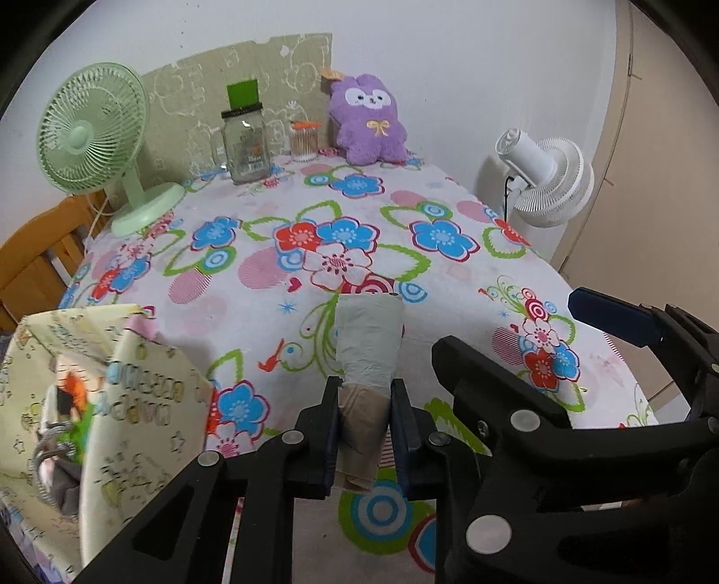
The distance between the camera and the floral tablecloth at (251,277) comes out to 26.2 cm.
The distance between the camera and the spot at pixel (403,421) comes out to 8.5 cm.
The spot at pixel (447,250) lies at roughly 29.3 cm from the camera.
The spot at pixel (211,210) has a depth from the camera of 36.2 cm.
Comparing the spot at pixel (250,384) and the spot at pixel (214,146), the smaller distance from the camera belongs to the spot at pixel (250,384).
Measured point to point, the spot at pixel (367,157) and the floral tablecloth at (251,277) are 33.1 cm apart.
